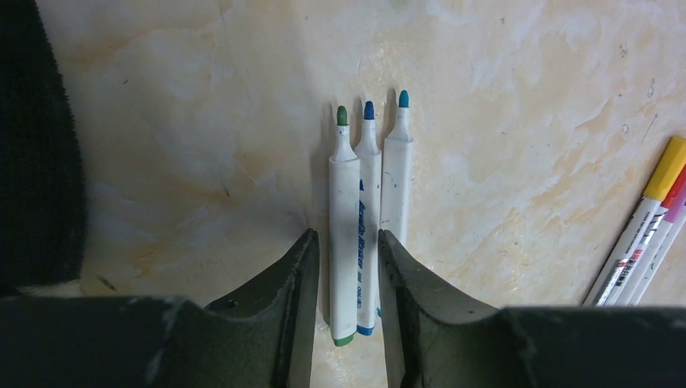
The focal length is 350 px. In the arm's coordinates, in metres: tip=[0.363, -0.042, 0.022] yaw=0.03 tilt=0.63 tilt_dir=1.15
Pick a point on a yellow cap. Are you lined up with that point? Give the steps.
Yellow cap: at (670, 171)
Spot straight below the gripper: (348, 239)
Error right in the image ≈ 0.215 m
Error up in the image ≈ 0.011 m
Image right, in the arm's axes = (cos(yaw), sin(yaw)) = (cos(0.03), sin(0.03)) = (1.000, 0.030)
Image up, in the arm's axes = (-sin(yaw), cos(yaw)) = (-0.030, 1.000)
Move = error right × image right + error up × image up = 0.215 × (1.000, 0.030) + 0.011 × (-0.030, 1.000) = (0.215, 0.017) m
Target = tip + move = (0.363, -0.042) + (0.215, 0.017) = (0.578, -0.025) m
Distance to move = √(0.215² + 0.017²) = 0.216 m
Lined up (within 0.02 m)? 0.216 ≥ 0.02, so no
